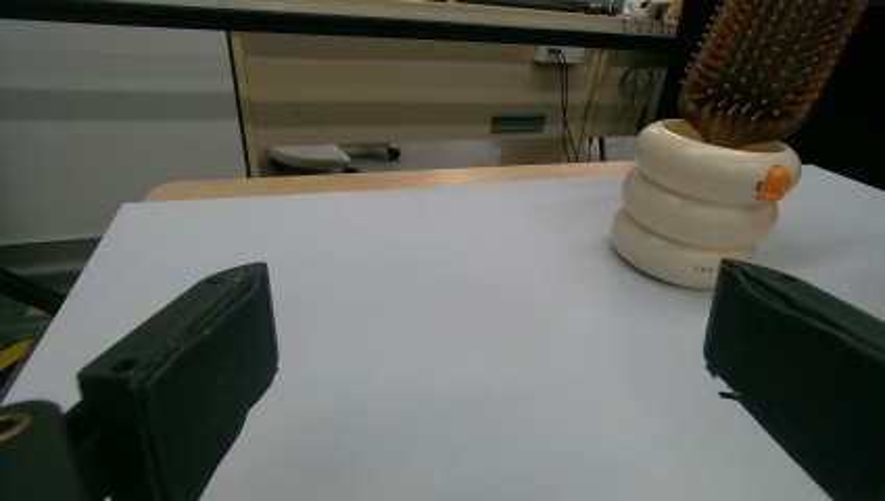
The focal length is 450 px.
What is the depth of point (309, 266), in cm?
30.5
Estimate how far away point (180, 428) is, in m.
0.062
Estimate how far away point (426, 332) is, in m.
0.257
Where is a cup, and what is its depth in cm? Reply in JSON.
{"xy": [702, 213], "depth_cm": 29.0}
